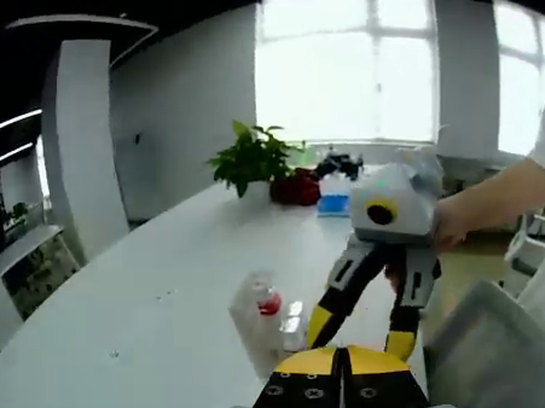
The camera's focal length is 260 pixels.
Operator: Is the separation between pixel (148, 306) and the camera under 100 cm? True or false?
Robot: true
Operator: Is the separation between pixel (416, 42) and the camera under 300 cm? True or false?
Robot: true
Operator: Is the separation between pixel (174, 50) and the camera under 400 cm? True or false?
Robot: true
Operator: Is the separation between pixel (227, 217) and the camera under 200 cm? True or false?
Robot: true
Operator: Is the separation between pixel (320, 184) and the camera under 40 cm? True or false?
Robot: false
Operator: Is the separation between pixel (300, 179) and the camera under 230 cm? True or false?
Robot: true
